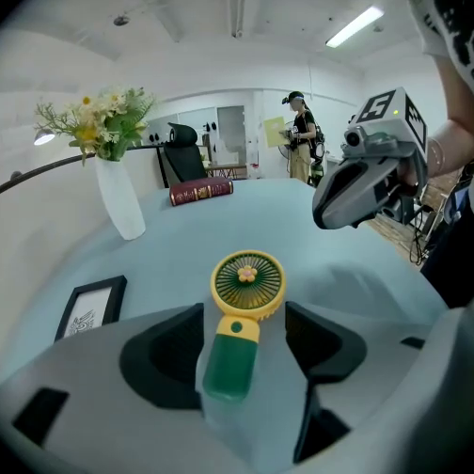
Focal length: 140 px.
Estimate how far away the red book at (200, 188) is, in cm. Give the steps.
True span ≈ 22.1 cm
Opposite edges: (169, 196), (232, 182)
Span in pixels = √((232 - 169)² + (196 - 182)²) = 65 px
Depth = focal length · true span / span in pixels = 140 · 22.1 / 65 = 47.6 cm
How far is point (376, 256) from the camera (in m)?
0.199
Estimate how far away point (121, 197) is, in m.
0.238
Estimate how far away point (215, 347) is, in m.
0.097
